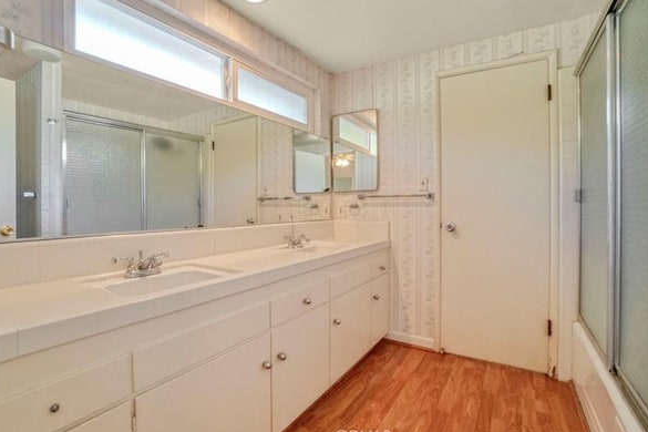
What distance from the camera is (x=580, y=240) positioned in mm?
1947

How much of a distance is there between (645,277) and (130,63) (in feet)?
7.14

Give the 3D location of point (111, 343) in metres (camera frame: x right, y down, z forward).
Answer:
(-0.57, 0.34, 0.82)

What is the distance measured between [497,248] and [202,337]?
2.00 meters

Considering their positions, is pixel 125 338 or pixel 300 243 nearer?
pixel 125 338

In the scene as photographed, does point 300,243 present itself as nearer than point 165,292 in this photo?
No

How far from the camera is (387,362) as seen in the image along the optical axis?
2252mm

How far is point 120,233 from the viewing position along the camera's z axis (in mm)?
1337

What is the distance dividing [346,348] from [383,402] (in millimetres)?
344

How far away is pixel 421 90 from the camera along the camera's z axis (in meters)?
2.42

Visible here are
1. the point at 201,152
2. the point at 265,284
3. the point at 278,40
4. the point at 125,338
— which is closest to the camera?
the point at 125,338

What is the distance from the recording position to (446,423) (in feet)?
5.37

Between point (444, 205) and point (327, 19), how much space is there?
1.51 metres

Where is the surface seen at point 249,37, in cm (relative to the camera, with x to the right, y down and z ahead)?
(-47, -113, 194)

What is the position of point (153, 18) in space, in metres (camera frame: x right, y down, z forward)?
(-0.84, -0.97, 1.48)

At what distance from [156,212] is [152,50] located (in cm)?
80

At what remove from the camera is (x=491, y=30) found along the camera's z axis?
210 centimetres

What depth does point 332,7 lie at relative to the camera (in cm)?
182

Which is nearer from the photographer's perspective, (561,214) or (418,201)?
(561,214)

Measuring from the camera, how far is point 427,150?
2.41 meters

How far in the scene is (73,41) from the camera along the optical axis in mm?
1210

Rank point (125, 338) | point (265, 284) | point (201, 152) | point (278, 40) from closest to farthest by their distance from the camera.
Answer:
point (125, 338) < point (265, 284) < point (201, 152) < point (278, 40)

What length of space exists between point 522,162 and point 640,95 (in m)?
1.08
